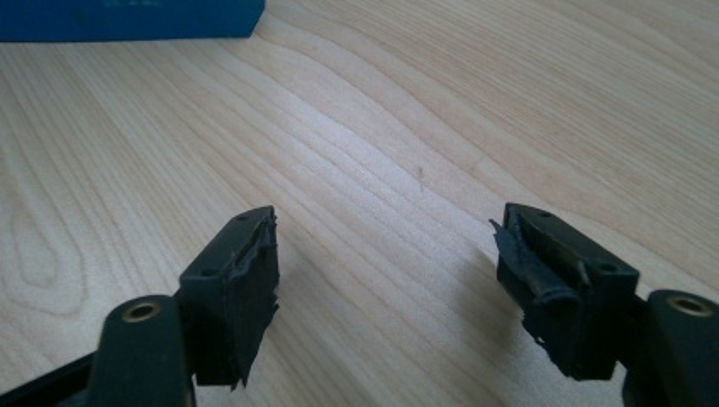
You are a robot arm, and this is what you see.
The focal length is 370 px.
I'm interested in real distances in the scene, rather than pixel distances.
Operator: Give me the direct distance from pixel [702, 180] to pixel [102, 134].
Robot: 21.2 cm
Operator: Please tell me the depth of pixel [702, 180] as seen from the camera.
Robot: 12.4 cm
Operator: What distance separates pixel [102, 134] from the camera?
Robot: 13.5 cm
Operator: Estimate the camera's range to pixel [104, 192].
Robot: 12.3 cm
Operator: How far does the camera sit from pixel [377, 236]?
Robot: 11.5 cm
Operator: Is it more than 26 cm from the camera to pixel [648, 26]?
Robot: no
